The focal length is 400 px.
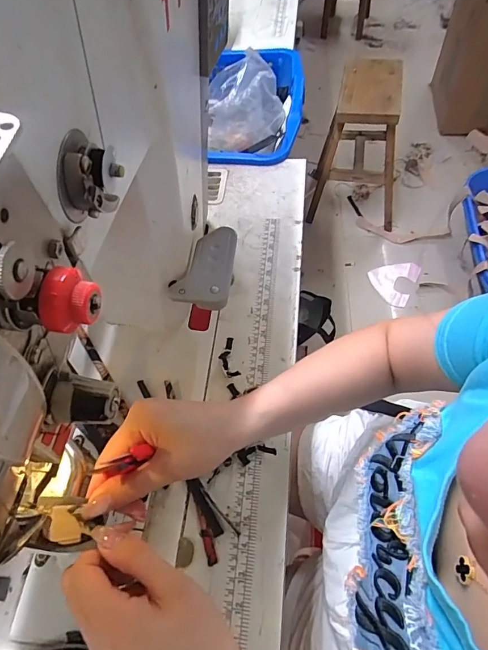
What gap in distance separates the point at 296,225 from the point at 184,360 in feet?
0.92

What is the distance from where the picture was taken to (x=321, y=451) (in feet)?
1.92

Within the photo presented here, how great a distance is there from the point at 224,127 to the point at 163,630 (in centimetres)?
77.9

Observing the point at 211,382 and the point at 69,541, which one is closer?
the point at 69,541

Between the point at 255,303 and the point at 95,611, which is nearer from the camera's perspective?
the point at 95,611

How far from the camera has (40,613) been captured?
1.237 ft

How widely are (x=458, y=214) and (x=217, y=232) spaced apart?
4.563 ft

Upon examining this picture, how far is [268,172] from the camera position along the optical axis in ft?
2.30

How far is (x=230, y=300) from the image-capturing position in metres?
0.57

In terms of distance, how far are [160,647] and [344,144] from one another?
1772 mm

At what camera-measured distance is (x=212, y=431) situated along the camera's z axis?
11.44 inches

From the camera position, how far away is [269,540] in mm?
413

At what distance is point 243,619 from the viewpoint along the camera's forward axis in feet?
1.25

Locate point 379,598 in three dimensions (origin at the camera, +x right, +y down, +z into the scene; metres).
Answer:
(0.095, 0.193, 0.282)

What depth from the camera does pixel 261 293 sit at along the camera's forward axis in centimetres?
57.1

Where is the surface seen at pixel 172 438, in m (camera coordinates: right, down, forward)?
(-0.050, 0.080, 0.282)

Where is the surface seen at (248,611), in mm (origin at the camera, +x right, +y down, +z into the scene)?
(5, 276, 385)

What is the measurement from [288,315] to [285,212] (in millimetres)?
192

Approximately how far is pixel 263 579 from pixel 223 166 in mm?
622

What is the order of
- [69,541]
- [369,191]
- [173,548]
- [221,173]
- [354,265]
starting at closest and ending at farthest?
1. [69,541]
2. [173,548]
3. [221,173]
4. [354,265]
5. [369,191]

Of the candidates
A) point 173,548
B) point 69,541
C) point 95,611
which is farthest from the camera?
point 173,548

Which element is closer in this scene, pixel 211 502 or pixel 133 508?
pixel 133 508

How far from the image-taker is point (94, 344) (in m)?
0.52
